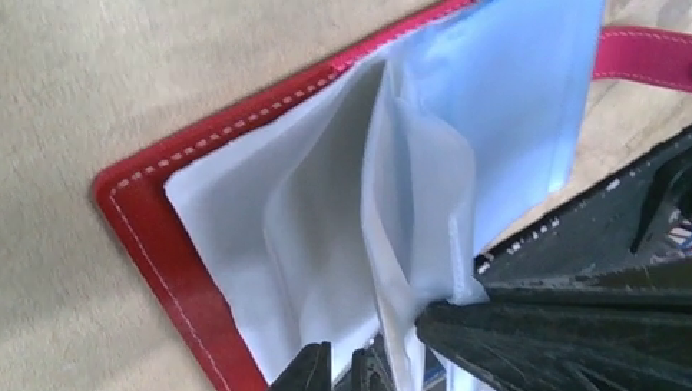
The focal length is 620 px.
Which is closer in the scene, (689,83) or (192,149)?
(192,149)

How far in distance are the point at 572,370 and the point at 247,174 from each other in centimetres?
8.8

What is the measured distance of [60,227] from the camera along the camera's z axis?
0.416ft

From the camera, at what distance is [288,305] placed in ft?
0.59

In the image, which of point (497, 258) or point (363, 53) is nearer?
point (363, 53)

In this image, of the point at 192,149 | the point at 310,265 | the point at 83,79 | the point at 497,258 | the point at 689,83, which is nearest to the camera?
the point at 83,79

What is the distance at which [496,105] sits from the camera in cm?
18.6

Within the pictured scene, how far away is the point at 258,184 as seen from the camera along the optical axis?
0.15m

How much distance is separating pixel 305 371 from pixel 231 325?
6.1 centimetres

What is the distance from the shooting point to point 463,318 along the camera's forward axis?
145mm

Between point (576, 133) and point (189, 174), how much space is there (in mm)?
152

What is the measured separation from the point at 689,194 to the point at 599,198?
0.317 feet

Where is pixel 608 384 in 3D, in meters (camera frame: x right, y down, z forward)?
(0.062, 0.044, 0.138)

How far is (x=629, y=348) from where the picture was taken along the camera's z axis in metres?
0.12

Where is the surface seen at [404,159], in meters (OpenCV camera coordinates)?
(0.015, -0.008, 0.152)

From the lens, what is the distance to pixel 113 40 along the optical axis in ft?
0.37

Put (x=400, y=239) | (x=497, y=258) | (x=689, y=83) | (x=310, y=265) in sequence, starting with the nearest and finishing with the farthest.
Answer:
(x=400, y=239), (x=310, y=265), (x=689, y=83), (x=497, y=258)

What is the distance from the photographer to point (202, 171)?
138 millimetres

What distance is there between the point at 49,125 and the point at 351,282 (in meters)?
0.10

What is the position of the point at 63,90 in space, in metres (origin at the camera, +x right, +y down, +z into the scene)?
(-0.049, -0.018, 0.112)

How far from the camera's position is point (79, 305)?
5.57 inches

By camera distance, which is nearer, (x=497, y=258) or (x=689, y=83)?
(x=689, y=83)
